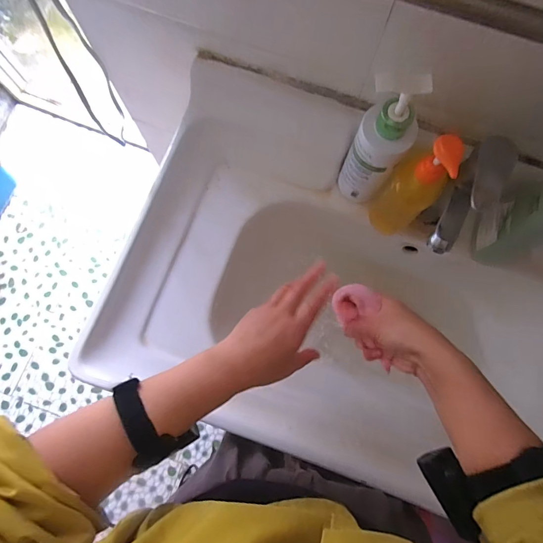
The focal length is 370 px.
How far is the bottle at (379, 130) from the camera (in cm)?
46.8
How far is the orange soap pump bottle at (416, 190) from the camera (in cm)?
47.8
